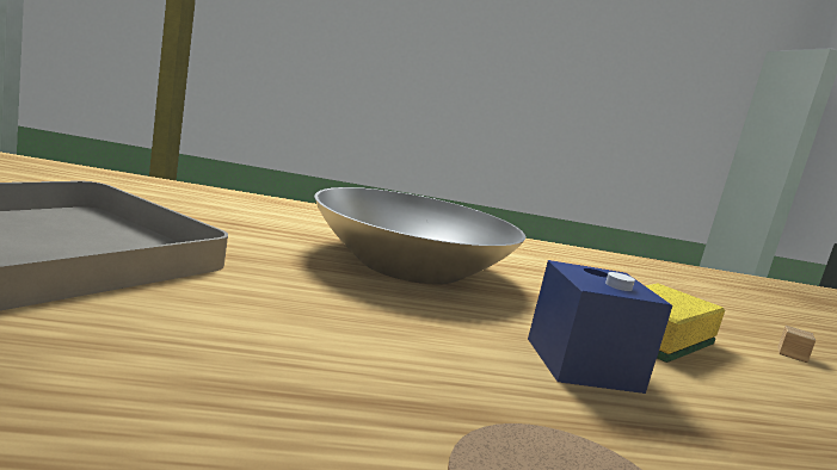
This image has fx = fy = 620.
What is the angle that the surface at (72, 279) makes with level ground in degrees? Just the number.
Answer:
90
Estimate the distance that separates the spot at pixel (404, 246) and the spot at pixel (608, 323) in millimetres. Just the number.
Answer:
154
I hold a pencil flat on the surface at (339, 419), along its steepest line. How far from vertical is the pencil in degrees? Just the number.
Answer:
90
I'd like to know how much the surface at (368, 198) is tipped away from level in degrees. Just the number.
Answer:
57
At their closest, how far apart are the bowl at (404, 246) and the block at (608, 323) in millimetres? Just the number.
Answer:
58
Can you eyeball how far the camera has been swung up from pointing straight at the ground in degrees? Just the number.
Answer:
77
